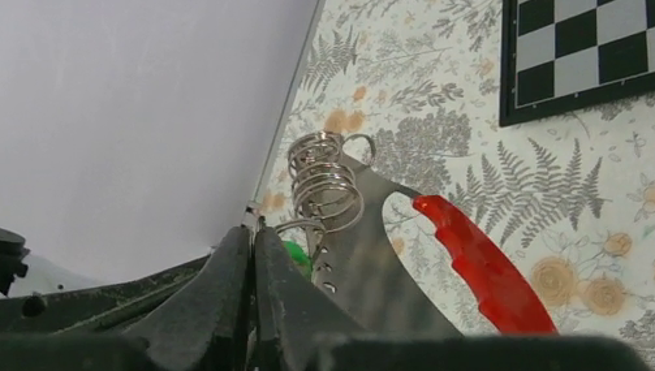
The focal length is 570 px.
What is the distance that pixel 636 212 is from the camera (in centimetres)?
44.0

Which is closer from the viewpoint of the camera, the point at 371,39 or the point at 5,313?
the point at 5,313

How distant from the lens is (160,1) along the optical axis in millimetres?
811

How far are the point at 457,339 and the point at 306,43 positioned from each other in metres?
0.869

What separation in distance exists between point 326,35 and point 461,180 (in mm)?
361

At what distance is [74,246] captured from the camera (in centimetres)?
79.5

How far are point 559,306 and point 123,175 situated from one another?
0.613 metres

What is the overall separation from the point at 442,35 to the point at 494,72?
9.5 centimetres

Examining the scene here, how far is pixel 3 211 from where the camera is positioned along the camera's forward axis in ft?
2.394

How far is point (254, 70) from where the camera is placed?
0.920 m

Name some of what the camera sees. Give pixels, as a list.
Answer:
- red strap [479, 262]
- keyring [322, 178]

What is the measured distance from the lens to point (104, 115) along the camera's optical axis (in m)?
0.791

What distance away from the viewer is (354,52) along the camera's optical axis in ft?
2.503

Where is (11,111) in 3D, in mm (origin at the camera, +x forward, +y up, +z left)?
(716, 101, 431)

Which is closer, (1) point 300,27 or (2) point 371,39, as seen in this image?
(2) point 371,39

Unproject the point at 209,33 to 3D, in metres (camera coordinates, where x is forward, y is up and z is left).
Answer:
(0.863, 0.239, 0.187)

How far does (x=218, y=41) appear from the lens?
0.875 metres

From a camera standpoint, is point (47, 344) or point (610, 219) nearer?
point (47, 344)
